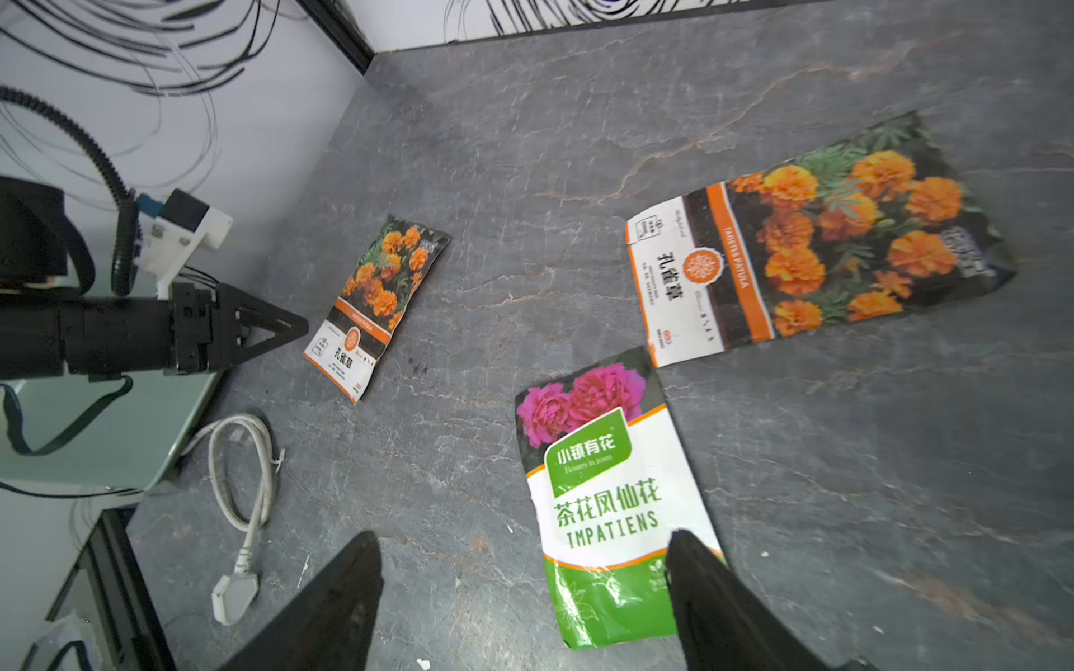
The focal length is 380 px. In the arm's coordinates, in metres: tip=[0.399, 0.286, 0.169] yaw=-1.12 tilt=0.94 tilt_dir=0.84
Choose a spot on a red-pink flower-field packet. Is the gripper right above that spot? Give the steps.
Red-pink flower-field packet: at (613, 487)
Going straight down, the gripper lands at: (647, 520)
Error right in the image ≈ -0.019 m
Error up in the image ≈ 0.017 m
Image right, in the arm's axes = (cos(yaw), sin(yaw)) = (cos(-1.12), sin(-1.12)) = (0.436, -0.900)
Image up, in the arm's axes = (-sin(yaw), cos(yaw)) = (0.900, 0.436)
Move = error right · image right + error up · image up = -0.019 · (0.436, -0.900) + 0.017 · (0.900, 0.436) = (0.007, 0.025) m
Goal = tip + move = (0.399, 0.286) + (0.007, 0.025) = (0.406, 0.311) m
Length of the move = √(0.007² + 0.025²) = 0.026 m
Lined up (within 0.02 m)? 0.026 ≥ 0.02, so no
